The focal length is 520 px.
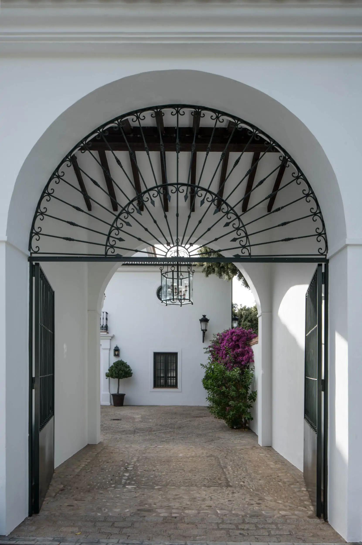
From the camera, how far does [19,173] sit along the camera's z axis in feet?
14.2

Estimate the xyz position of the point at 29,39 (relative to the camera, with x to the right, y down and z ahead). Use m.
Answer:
(-1.21, -1.87, 4.18)

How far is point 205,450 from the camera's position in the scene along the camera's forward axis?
8711 mm

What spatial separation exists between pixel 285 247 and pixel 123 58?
4.32m

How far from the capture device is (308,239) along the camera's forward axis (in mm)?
6742

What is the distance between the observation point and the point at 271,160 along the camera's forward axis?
25.7 ft

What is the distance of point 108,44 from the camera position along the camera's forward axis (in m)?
4.24

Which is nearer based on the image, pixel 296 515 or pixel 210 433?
pixel 296 515

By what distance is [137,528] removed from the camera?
178 inches

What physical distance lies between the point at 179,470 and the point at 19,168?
15.2 feet

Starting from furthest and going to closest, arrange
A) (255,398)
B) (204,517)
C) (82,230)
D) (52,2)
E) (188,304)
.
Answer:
(188,304)
(255,398)
(82,230)
(204,517)
(52,2)

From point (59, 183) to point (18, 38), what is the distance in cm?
339

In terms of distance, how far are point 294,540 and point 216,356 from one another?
330 inches

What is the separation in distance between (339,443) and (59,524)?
2.51 meters

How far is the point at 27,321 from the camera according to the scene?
15.4 ft

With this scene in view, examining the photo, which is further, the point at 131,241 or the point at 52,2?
the point at 131,241

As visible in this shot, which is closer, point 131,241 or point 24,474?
point 24,474

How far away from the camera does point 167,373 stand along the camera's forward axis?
16875 millimetres

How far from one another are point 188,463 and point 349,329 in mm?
4256

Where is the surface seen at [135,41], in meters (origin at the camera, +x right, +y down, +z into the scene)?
(-0.37, -1.87, 4.22)

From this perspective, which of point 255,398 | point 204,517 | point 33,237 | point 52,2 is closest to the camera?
point 52,2

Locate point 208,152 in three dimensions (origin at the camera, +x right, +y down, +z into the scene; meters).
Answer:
(0.26, -1.14, 4.92)

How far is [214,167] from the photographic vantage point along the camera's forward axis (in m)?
8.23
